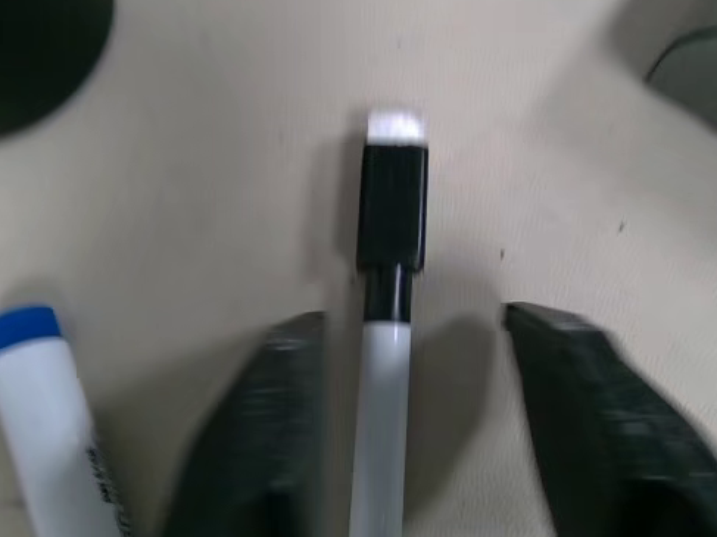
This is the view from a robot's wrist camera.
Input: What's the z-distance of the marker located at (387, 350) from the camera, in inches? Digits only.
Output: 4.1
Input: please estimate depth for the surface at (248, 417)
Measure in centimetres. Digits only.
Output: 7.2
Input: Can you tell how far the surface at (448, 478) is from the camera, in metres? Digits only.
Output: 0.103
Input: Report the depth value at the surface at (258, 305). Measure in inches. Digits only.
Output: 4.4
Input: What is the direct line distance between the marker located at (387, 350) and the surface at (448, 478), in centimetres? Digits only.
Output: 2.5
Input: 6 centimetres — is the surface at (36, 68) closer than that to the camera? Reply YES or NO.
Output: NO
